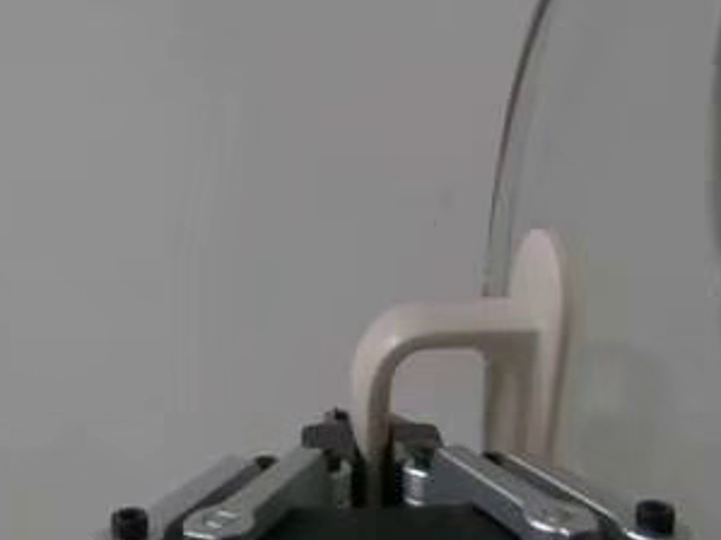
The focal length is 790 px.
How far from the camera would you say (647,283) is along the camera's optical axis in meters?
0.49

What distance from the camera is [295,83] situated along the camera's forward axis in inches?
18.92

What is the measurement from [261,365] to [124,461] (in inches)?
4.62

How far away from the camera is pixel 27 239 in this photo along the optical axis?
1.678 ft

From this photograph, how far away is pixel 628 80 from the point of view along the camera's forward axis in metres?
0.47

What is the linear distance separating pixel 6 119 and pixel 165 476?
0.842 ft

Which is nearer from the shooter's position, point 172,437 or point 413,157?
point 413,157

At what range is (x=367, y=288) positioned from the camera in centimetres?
50.1

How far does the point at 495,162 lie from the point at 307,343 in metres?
0.16

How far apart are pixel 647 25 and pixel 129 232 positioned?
0.34 meters

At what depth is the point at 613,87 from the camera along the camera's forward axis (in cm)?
47.8

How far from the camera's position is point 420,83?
478 mm

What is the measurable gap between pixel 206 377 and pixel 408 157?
0.19m

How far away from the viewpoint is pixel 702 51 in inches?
18.10

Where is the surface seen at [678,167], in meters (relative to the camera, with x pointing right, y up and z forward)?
(0.188, 0.061, 0.474)

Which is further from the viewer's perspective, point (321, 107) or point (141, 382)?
point (141, 382)

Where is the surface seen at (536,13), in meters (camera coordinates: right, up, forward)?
(0.103, 0.151, 0.465)

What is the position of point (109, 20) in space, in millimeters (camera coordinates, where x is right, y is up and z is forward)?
(-156, 155, 482)

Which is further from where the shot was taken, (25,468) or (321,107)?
(25,468)

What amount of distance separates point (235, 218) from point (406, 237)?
10.8 cm

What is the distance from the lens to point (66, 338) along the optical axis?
52.1 cm
